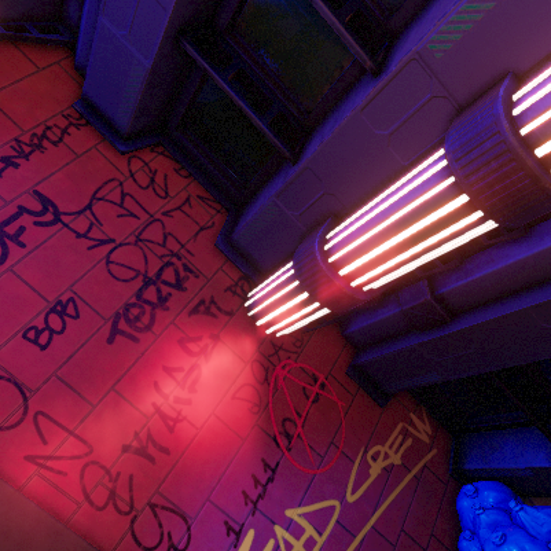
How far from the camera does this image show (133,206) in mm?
5231

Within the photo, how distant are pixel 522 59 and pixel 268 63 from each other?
2460 mm

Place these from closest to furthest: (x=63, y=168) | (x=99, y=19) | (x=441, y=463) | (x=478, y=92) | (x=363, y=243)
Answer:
(x=478, y=92) < (x=363, y=243) < (x=99, y=19) < (x=63, y=168) < (x=441, y=463)

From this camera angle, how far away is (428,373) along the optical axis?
534 cm

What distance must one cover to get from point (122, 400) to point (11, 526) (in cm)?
141

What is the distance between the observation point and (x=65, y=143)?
5.09 metres

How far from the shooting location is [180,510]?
13.5 feet

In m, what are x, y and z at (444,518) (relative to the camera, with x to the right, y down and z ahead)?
(2.38, 3.43, 5.86)

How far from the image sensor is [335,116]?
4.25 meters

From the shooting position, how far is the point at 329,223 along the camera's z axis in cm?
448

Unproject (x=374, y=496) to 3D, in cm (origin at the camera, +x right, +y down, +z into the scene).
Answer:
(128, 287, 539)

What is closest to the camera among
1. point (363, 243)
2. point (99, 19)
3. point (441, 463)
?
point (363, 243)

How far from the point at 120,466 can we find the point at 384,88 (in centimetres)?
402

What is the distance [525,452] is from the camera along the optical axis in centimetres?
564

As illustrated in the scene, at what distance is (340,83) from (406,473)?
15.9 feet

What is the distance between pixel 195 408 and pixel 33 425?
1.59 metres

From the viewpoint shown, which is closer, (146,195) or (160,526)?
(160,526)

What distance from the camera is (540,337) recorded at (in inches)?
168

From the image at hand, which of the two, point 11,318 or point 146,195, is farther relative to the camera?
point 146,195

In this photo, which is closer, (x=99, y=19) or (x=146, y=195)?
(x=99, y=19)

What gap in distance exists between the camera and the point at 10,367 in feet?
12.7

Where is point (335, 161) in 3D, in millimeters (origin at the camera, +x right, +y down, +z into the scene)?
(543, -1003, 4223)

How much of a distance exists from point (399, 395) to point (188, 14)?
5.23m
